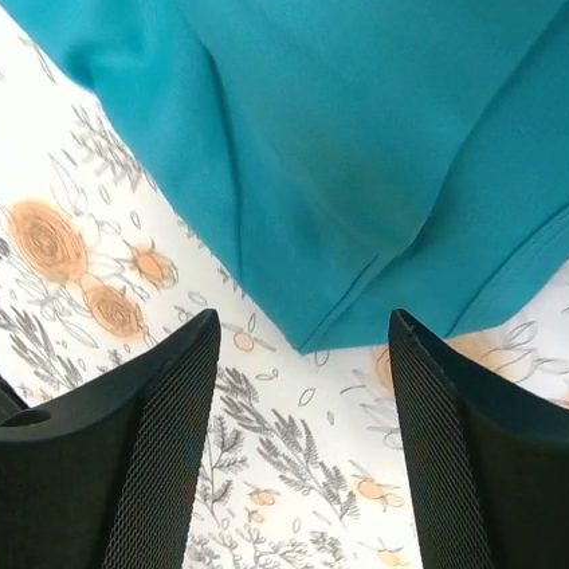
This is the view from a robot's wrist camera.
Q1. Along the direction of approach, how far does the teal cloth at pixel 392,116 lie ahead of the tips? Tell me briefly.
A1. 4 cm ahead.

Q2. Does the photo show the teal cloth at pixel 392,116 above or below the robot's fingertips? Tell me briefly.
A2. The teal cloth at pixel 392,116 appears above the robot's fingertips in the photo.

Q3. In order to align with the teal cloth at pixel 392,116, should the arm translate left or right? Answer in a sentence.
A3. That's right.

